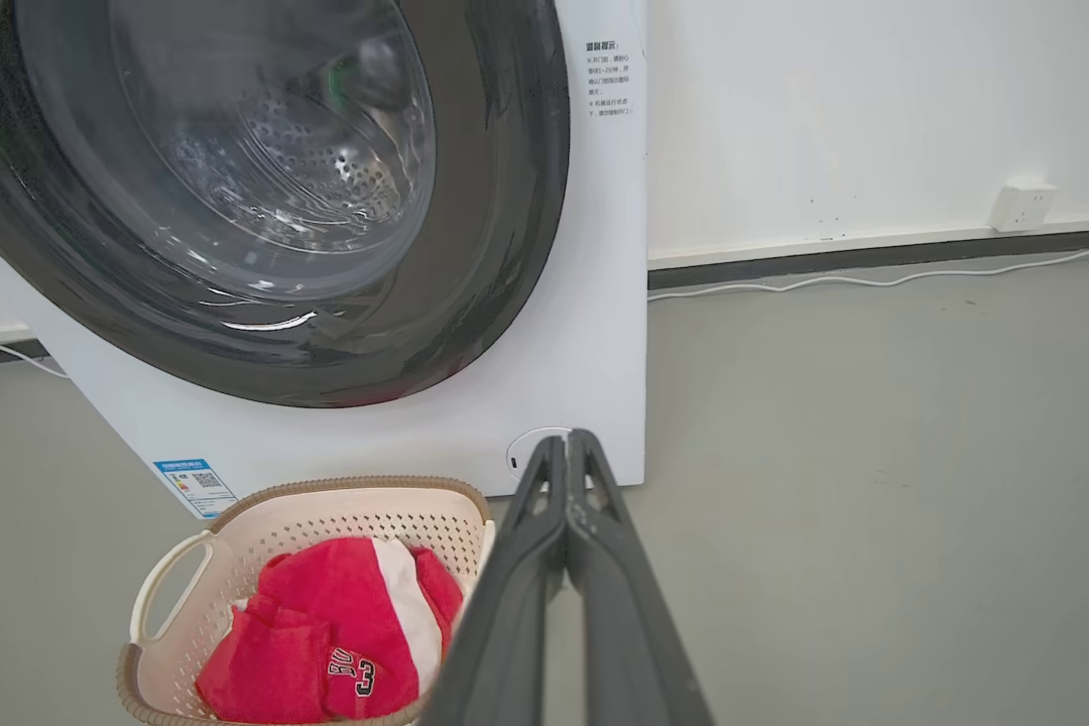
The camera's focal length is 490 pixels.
Question: Camera-relative depth: does the basket at (319, 516) move closer or farther to get to the wall socket?
Answer: farther

Question: If the wall socket stays put, which way does the basket at (319, 516) go to reach it, right or left?
Answer: right

Question: Relative to the photo, should the wall socket be pushed down or up so it arrives at the basket at (319, 516)?
Answer: down

Question: Is the measured width of the wall socket above 2 inches? Return a boolean.
Answer: True

